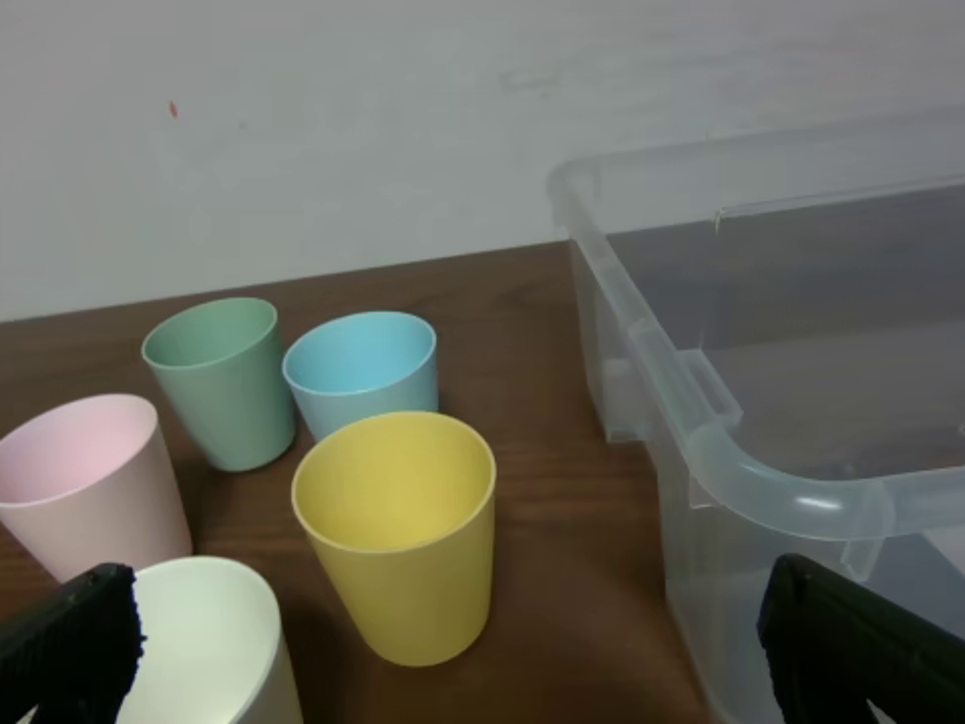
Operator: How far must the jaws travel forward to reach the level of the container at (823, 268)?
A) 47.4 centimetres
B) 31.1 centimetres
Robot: B
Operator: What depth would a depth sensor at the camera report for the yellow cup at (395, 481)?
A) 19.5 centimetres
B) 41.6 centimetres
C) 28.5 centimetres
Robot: C
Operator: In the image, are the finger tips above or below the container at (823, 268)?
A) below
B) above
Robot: A
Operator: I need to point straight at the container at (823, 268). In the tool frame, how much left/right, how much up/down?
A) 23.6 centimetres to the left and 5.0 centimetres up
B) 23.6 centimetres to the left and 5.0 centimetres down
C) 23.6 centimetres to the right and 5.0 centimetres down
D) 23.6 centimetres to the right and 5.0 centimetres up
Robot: C
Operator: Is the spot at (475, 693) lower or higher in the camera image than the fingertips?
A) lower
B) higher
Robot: A
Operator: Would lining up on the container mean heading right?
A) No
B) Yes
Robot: B
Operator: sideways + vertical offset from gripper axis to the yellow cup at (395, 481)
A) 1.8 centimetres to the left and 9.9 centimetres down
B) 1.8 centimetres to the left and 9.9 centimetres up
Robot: A
